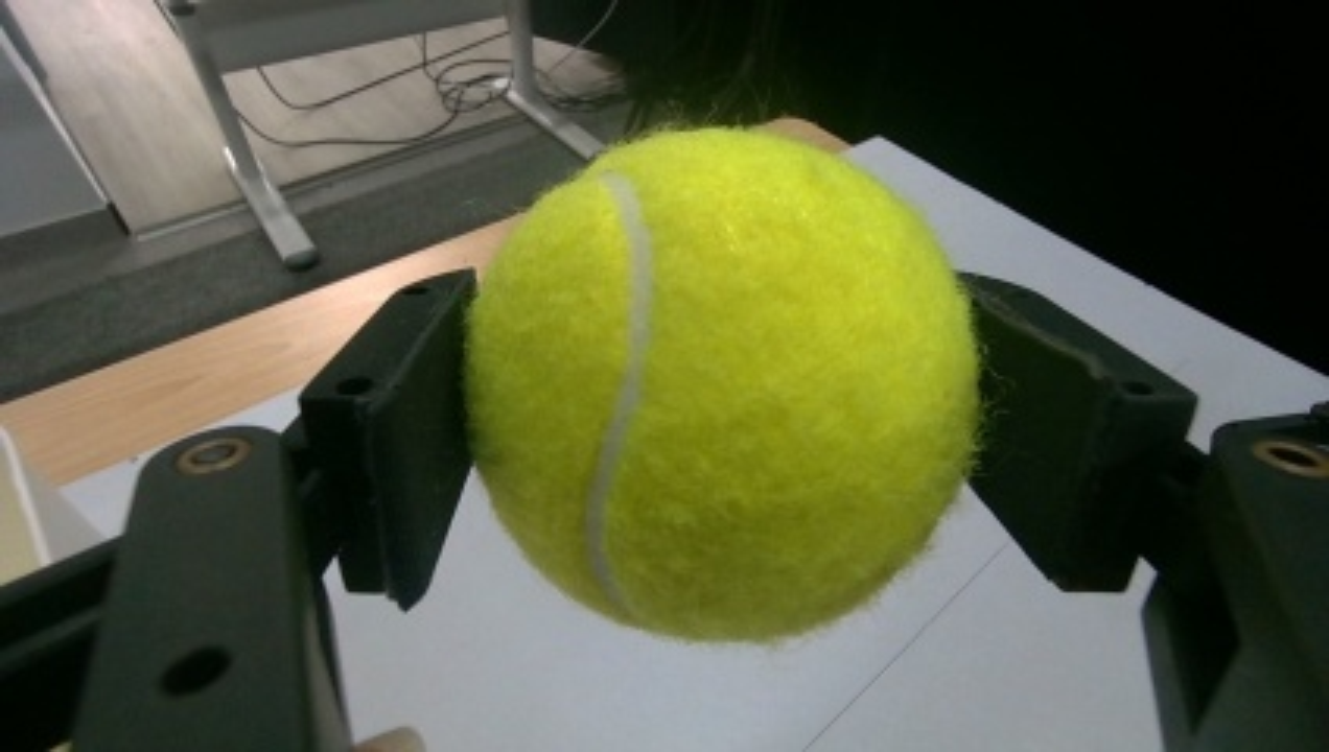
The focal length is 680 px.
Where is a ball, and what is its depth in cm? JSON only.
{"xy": [722, 377], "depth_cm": 7.5}
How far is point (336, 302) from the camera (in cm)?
45.5
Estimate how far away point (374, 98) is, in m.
2.006
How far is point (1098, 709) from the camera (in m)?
0.288
